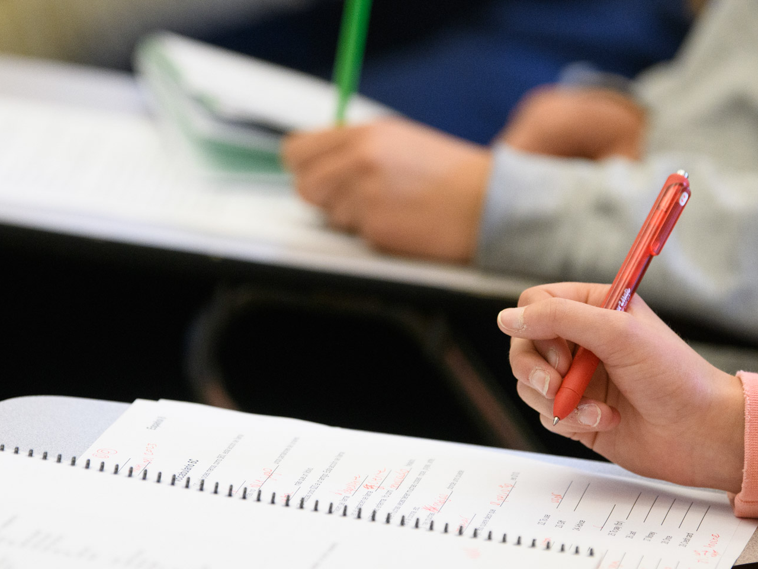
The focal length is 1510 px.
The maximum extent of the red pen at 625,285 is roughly one hundred twenty-nine millimetres.
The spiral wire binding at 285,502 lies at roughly six hundred forty-three millimetres from the camera.
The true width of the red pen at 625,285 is ten millimetres.
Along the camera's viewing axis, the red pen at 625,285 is six hundred eighty-five millimetres out.
